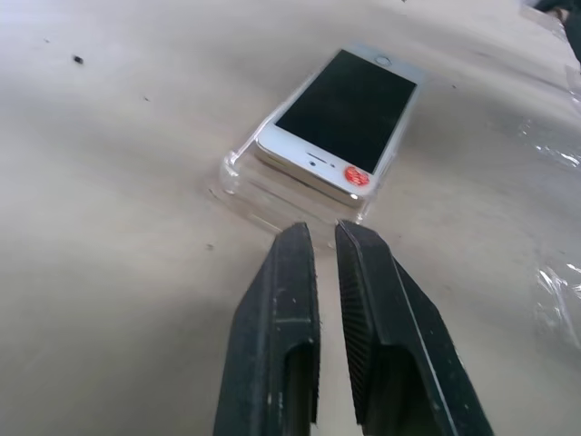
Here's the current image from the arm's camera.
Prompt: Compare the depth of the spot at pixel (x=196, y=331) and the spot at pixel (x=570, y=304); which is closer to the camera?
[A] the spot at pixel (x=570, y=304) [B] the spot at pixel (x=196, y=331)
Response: [B]

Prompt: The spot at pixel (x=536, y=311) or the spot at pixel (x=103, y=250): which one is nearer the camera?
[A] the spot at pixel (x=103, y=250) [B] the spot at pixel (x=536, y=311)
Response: [A]

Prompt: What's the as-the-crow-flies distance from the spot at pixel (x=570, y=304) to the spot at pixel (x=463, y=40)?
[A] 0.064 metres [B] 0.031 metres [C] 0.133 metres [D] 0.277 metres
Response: [D]

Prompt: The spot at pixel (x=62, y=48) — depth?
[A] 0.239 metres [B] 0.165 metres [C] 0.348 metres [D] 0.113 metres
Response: [B]

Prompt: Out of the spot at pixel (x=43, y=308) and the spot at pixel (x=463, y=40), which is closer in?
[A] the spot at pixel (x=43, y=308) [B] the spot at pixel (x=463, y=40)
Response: [A]

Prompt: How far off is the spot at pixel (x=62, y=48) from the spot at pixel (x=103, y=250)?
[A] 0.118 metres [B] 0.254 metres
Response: [A]

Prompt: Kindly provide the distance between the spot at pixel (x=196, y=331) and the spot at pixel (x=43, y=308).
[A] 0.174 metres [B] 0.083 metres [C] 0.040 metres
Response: [C]

